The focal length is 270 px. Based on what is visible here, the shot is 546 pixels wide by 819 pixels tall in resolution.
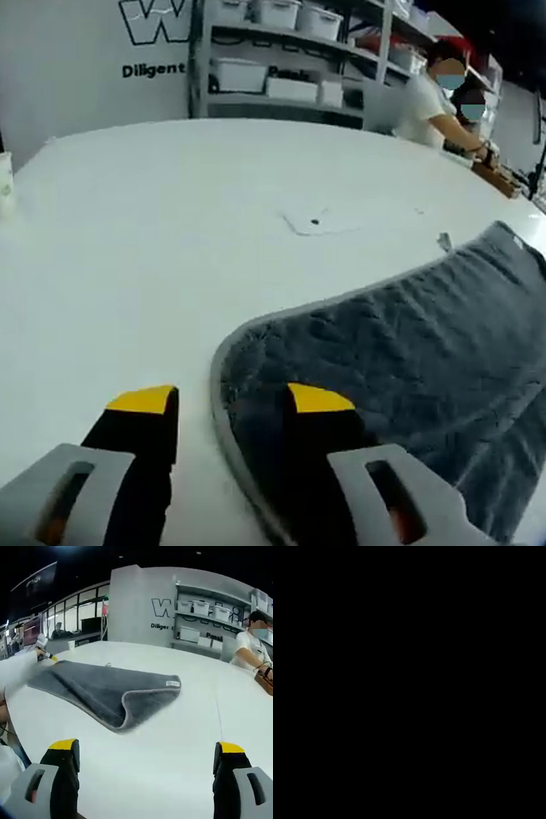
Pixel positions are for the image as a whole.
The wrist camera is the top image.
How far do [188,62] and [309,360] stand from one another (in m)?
2.49

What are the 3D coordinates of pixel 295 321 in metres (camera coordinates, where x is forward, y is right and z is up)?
(0.198, 0.017, -0.036)

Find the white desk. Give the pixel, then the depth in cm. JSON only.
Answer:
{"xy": [131, 243], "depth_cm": 24.5}

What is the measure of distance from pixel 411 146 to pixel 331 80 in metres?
1.65

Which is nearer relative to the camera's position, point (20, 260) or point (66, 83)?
point (20, 260)

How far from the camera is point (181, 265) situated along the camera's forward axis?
0.767 ft

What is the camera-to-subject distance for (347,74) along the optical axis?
2.28 meters

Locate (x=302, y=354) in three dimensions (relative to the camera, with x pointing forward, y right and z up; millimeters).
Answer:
(177, 21, -54)

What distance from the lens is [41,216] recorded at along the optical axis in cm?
25.8

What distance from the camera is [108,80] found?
1.51 metres

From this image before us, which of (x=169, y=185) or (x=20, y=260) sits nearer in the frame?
(x=20, y=260)

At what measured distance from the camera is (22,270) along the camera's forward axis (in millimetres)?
189

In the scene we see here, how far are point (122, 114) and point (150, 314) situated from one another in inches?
94.14

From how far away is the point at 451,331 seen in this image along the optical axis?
21.5 centimetres

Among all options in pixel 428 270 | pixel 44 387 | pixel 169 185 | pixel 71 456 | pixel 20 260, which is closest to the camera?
pixel 71 456

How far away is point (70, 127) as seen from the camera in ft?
5.16

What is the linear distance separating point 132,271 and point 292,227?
177mm

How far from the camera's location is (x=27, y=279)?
18.2cm
